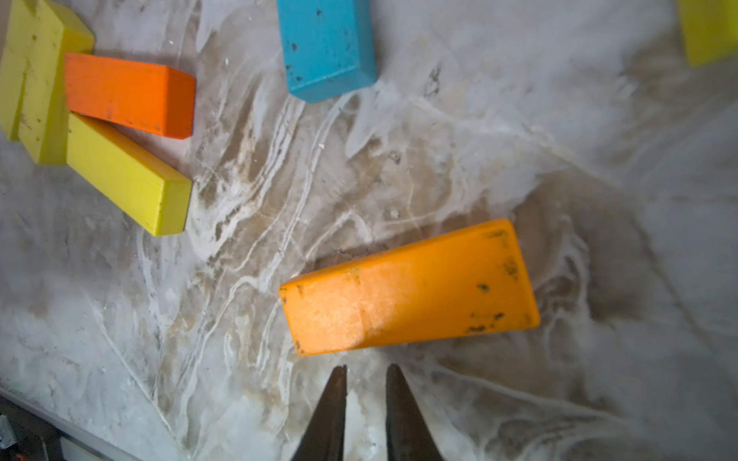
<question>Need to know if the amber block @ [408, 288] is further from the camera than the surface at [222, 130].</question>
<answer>no</answer>
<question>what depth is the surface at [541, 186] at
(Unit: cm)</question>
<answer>8.0 cm</answer>
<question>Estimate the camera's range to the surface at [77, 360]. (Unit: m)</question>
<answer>0.220 m</answer>
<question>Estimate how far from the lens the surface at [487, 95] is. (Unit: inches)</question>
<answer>3.3 in</answer>
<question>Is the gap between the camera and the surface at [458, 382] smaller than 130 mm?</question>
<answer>yes</answer>
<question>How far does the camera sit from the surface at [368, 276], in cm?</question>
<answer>9.1 cm</answer>
